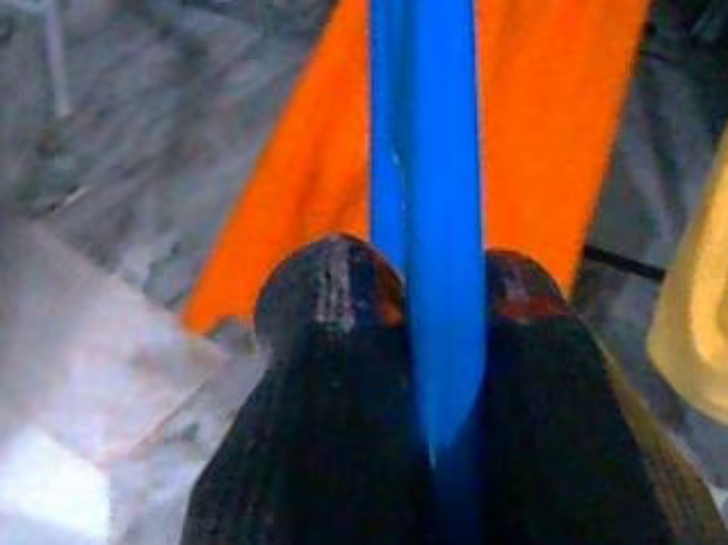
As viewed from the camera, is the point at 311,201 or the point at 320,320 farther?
the point at 311,201

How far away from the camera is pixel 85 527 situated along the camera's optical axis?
844 millimetres

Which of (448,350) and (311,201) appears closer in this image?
(448,350)

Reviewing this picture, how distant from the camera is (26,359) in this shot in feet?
3.102

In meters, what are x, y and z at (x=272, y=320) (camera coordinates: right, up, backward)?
(-0.008, -0.004, -0.081)

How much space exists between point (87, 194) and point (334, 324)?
43.95 inches

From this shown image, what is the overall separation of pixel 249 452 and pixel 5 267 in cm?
103.3

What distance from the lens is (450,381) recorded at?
0.232ft

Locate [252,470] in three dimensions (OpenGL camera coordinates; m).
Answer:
(-0.008, -0.014, -0.063)

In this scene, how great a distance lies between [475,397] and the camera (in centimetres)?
7.1

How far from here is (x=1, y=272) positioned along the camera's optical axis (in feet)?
3.320

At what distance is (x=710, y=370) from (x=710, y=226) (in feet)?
0.446

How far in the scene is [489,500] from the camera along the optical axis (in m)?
0.067

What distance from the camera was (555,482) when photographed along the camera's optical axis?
0.204 feet

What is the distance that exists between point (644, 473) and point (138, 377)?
3.088ft

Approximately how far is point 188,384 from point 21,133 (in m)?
0.451

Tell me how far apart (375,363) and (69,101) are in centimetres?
127.7

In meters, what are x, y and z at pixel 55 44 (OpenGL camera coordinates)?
(-0.392, 0.289, -1.146)

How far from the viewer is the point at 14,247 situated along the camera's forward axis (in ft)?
3.420

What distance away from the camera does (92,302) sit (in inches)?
40.01
